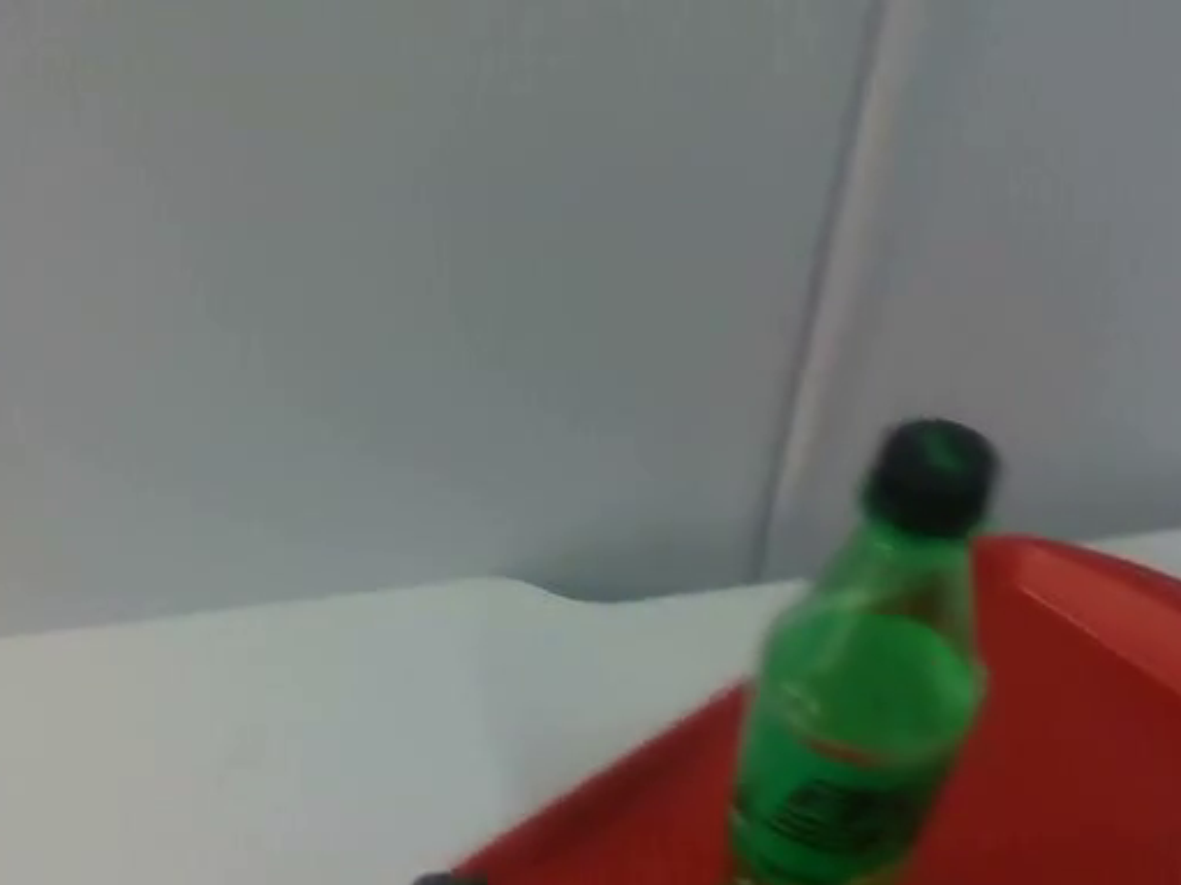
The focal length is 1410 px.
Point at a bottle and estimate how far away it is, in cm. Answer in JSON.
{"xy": [872, 682], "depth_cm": 37.5}
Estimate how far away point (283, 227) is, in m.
0.511
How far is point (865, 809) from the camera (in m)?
0.390
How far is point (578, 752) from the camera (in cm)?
58.3
